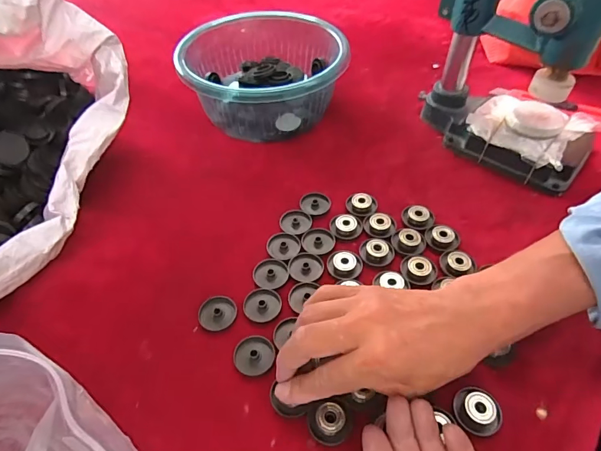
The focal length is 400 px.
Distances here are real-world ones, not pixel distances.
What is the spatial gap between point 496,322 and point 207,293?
0.804 feet

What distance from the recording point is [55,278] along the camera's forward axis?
1.275 ft

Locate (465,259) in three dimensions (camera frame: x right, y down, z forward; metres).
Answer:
(0.155, 0.032, 0.378)

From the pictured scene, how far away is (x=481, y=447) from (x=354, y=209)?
0.239 m

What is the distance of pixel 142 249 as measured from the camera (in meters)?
0.415

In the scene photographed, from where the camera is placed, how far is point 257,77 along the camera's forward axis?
54.8cm

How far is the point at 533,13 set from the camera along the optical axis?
15.18 inches

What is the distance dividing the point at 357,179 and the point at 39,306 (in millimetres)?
347

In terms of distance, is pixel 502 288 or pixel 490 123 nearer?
pixel 502 288

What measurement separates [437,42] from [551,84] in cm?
33.0

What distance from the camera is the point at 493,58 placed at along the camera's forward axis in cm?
63.9

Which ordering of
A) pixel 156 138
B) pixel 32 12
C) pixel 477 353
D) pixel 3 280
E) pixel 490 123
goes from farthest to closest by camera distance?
pixel 156 138 → pixel 490 123 → pixel 32 12 → pixel 3 280 → pixel 477 353

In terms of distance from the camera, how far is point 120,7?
0.872m

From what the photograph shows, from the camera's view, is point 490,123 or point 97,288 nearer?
point 97,288

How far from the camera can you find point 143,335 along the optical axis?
0.355 m

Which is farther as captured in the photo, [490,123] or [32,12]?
[490,123]

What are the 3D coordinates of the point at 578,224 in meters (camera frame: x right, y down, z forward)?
(0.210, -0.001, 0.302)

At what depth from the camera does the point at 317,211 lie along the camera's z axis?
43.6 cm

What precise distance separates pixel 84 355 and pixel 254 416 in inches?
6.07

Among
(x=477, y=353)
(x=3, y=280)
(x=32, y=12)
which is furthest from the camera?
(x=32, y=12)

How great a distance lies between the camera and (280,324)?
0.348m

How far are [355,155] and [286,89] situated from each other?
0.394ft

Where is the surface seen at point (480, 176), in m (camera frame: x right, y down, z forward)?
(0.211, -0.057, 0.470)
